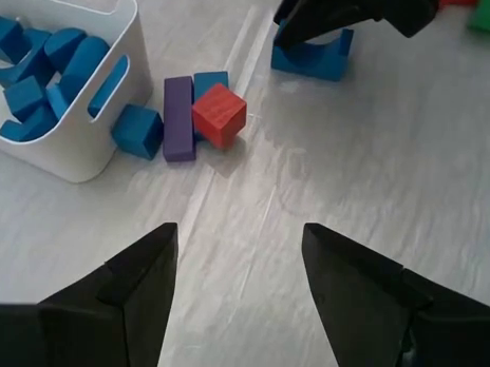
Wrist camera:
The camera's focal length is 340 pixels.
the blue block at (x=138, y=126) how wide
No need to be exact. around 38 mm
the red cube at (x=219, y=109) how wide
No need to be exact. around 38 mm
